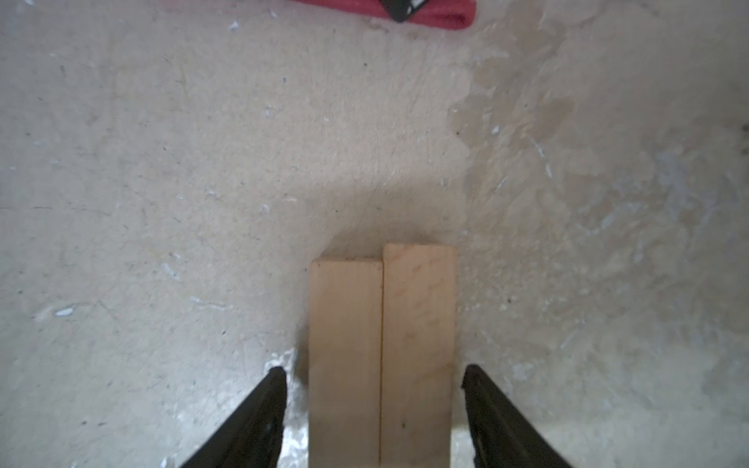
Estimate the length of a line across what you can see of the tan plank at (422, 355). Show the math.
Real span ≈ 2.4 cm
Edges: (382, 355), (454, 356)
Apparent span = √((454 - 382)² + (356 - 355)²) = 72 px
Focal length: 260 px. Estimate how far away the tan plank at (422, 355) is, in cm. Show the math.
Depth = focal length × real span / apparent span = 260 × 2.4 / 72 = 8.7 cm
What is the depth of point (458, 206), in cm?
10.3
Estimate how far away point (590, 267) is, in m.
0.104
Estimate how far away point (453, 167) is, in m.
0.103
